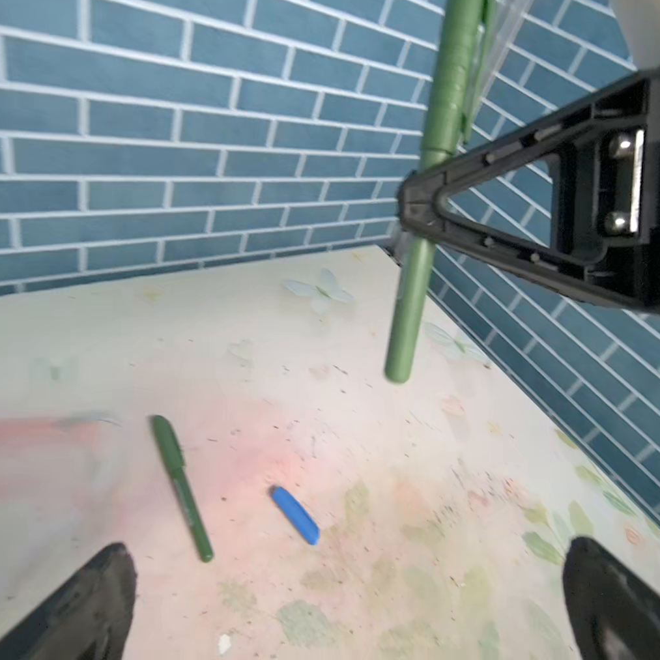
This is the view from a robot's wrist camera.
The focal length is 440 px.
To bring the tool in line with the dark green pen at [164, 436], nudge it left.
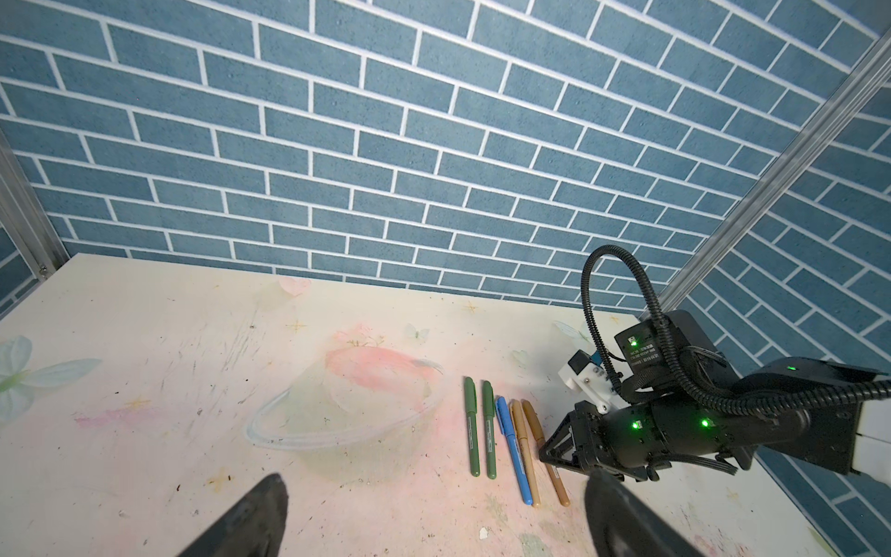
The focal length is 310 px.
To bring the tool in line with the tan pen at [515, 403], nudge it right.
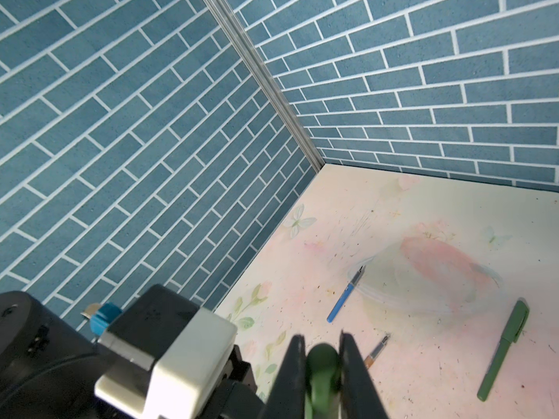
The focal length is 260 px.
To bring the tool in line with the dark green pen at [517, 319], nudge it right.
